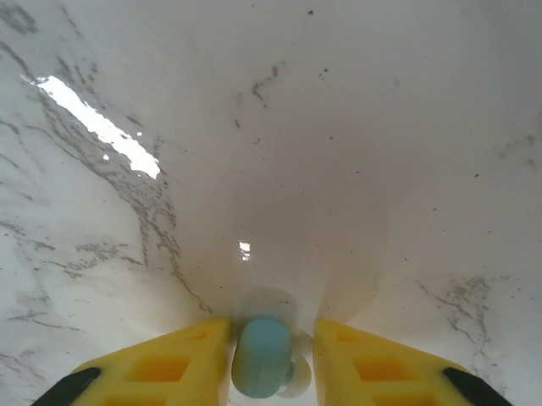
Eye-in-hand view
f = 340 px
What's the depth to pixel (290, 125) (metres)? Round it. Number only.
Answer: 0.06
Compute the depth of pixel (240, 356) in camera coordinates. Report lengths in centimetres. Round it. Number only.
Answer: 8
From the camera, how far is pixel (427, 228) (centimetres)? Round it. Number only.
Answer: 8
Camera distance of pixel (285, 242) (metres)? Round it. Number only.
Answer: 0.08
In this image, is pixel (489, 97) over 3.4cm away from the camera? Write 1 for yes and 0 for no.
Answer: 1
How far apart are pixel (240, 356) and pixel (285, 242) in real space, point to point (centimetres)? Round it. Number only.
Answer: 3
